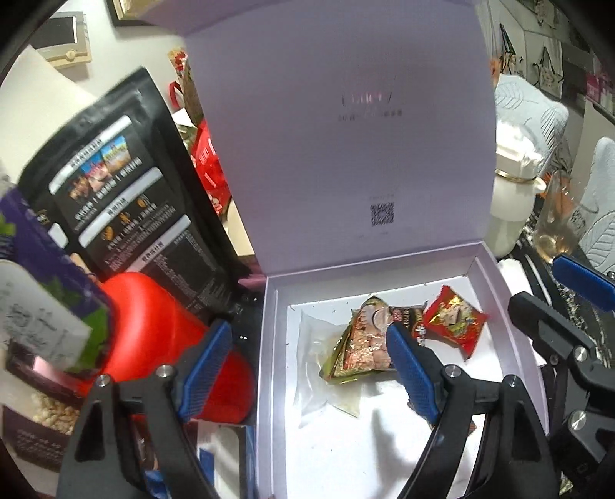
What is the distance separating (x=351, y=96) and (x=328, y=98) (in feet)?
0.050

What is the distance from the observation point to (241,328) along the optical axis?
0.252m

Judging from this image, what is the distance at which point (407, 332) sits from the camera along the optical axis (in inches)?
4.04

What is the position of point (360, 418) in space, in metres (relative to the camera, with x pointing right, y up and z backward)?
(0.047, -0.139, -0.167)

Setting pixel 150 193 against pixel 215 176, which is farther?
pixel 215 176

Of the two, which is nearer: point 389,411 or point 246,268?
point 389,411

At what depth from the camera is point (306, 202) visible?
0.174 metres

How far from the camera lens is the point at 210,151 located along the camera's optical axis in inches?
10.59

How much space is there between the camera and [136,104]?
11.6 centimetres

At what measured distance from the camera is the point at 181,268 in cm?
18.7

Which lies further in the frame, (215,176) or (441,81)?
(215,176)

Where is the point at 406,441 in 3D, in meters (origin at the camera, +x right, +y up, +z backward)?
(0.086, -0.155, -0.142)

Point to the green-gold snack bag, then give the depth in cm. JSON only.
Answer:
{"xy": [356, 351], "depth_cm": 15.7}

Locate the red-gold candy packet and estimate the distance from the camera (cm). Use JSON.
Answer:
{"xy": [454, 324], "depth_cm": 17.2}

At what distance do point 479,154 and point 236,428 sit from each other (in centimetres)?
26.3

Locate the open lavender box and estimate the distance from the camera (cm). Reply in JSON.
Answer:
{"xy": [269, 346], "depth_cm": 18.5}

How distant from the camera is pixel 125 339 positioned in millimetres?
92

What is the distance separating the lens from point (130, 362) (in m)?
0.087

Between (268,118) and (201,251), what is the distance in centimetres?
12.9

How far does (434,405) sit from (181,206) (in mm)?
207

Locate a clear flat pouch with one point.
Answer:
[313,379]
